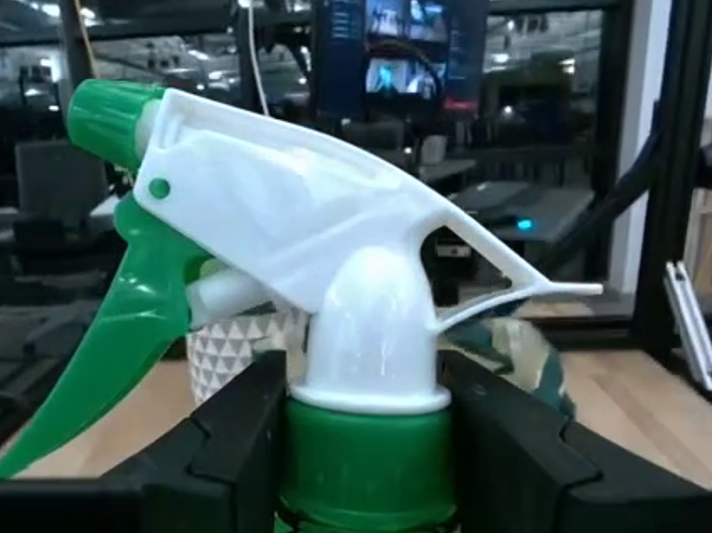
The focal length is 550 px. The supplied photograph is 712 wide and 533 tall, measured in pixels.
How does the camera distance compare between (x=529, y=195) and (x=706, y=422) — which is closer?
(x=706, y=422)

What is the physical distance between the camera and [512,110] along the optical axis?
11.449ft

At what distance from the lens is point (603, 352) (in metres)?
0.699

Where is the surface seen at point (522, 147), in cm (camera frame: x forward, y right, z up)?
(353.3, 103.1, 74.7)

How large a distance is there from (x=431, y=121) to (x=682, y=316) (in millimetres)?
897

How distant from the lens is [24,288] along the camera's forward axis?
321.5 cm

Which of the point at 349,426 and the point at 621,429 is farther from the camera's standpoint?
the point at 621,429

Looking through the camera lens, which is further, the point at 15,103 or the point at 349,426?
the point at 15,103

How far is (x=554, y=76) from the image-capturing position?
3.461 metres

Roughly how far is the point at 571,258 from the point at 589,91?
3.219 meters

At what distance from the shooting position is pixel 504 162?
3.543 metres

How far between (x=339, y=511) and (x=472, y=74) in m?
1.545

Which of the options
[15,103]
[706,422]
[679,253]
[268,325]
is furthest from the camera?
[15,103]

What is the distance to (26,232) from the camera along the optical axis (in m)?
1.810

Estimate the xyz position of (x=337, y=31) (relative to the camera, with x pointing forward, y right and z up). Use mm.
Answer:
(1137, -42, 487)

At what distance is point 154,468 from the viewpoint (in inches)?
2.29

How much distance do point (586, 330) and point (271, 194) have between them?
70.8 centimetres

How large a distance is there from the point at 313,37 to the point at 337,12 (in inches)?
3.14

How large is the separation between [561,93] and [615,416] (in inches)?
130.65

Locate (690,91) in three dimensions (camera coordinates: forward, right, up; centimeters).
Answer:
(62.1, 35.8, 18.8)

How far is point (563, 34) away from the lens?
3.410m

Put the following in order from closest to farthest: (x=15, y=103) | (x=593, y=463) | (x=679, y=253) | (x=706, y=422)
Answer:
(x=593, y=463), (x=706, y=422), (x=679, y=253), (x=15, y=103)

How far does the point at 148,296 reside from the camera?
0.109 meters
